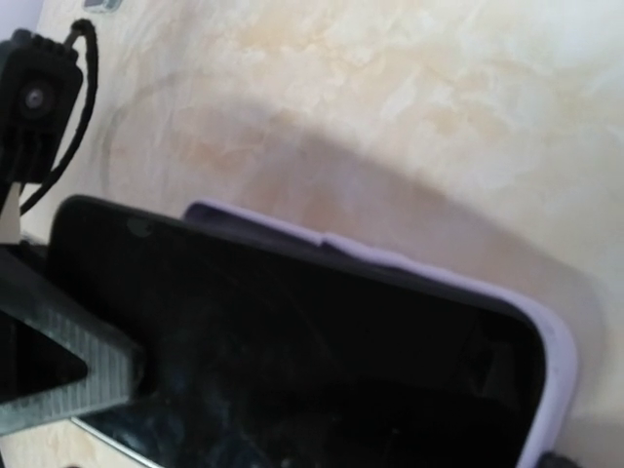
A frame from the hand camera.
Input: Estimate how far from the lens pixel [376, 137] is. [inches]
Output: Looks like 5.5 in.
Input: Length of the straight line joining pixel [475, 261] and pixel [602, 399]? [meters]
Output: Roughly 0.042 m in a straight line.
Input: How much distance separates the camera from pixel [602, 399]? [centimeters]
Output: Pixel [602, 399] sits about 8.9 cm away.
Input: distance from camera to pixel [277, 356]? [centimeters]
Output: Close to 11.4 cm.
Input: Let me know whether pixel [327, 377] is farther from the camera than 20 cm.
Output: No
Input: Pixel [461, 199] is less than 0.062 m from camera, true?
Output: No
